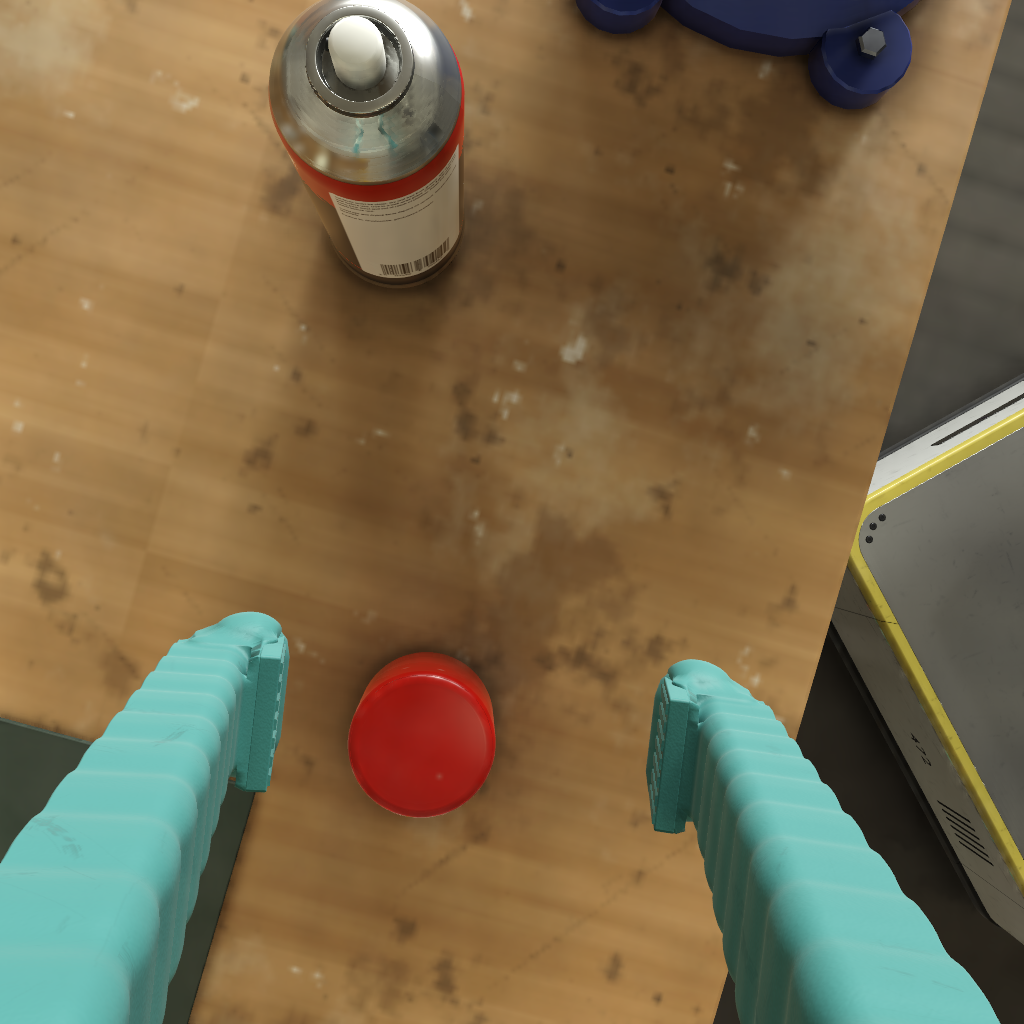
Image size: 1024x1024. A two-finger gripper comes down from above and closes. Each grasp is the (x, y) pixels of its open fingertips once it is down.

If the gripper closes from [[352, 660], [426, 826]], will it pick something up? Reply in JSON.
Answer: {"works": true}

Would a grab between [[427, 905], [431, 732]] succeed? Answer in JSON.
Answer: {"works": false, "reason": "finger_hits_object"}

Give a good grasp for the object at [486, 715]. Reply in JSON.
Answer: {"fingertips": [[333, 713], [515, 739]]}

